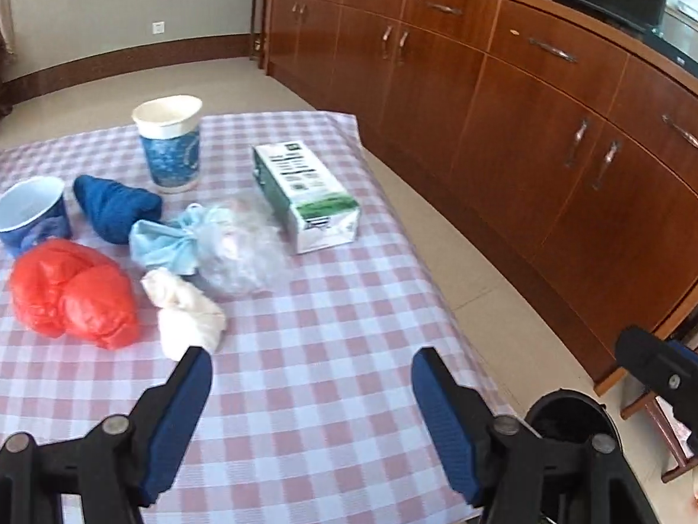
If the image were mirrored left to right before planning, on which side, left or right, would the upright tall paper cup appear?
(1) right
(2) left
(1) right

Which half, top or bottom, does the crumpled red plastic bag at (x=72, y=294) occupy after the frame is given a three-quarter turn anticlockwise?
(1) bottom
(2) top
(2) top

